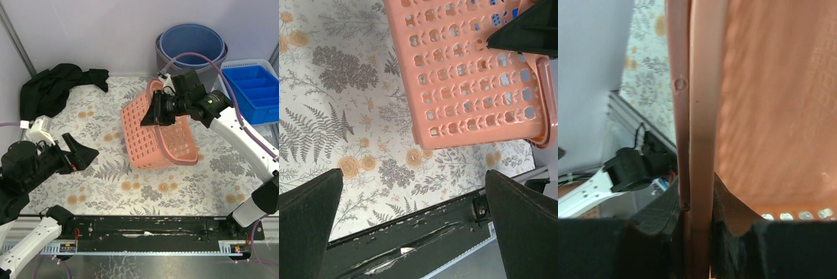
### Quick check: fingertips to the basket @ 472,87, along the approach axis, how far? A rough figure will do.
About 0.16 m, forward only.

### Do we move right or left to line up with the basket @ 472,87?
Right, judging by the image.

